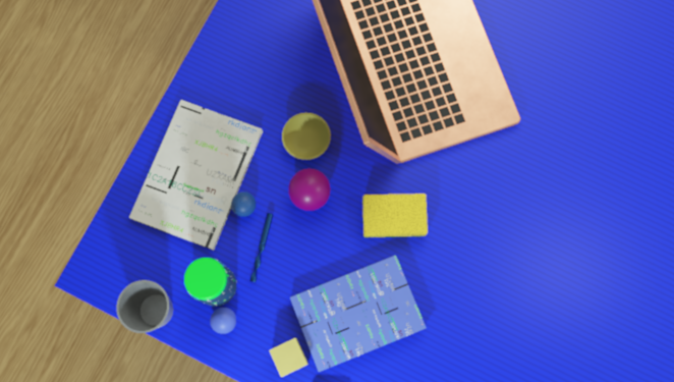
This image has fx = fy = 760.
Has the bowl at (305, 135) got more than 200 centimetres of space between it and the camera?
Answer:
no
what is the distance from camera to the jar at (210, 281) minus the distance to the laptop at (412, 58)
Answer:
-18 centimetres
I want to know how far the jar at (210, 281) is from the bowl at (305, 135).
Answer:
30 centimetres
